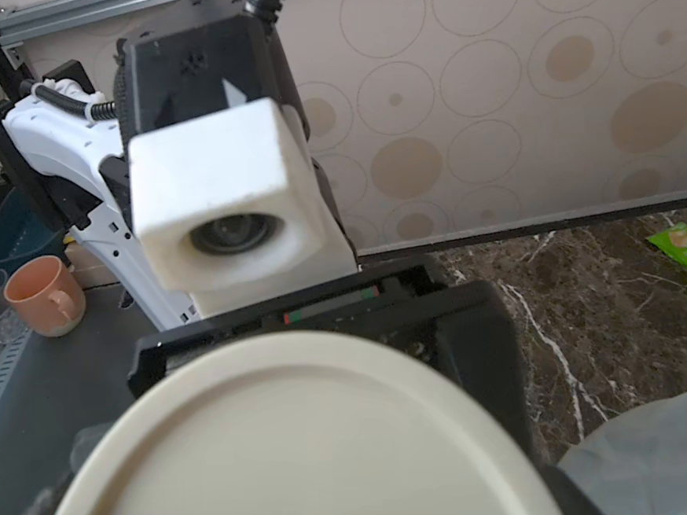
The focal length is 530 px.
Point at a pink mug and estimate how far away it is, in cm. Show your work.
Position in the image: (42, 288)
Endpoints: (23, 265), (71, 328)
Span in pixels = √((71 − 23)² + (328 − 265)²) = 79 px
Actual span ≈ 11.7 cm
Distance from the camera = focal length × actual span / span in pixels = 530 × 11.7 / 79 = 78.5 cm
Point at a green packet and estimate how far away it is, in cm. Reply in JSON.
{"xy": [681, 243], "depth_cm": 66.9}
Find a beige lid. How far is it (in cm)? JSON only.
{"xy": [304, 514], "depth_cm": 7.8}
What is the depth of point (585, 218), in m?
0.784
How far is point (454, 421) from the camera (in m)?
0.077
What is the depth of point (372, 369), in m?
0.080
